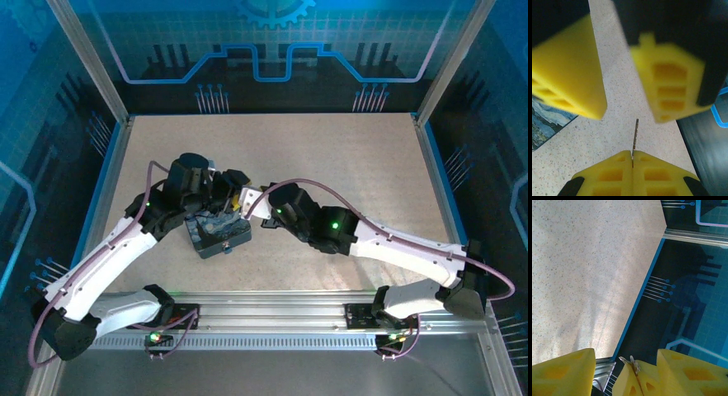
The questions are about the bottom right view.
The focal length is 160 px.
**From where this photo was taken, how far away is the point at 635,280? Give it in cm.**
About 70.4 cm from the camera.

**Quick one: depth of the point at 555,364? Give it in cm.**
Estimated at 6.9 cm.

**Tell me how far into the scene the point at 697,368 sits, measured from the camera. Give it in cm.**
Depth: 7.0 cm.

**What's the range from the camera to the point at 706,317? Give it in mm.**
Close to 710 mm.

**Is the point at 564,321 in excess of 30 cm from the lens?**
yes

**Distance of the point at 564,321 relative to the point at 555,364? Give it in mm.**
Somewhere around 372 mm.

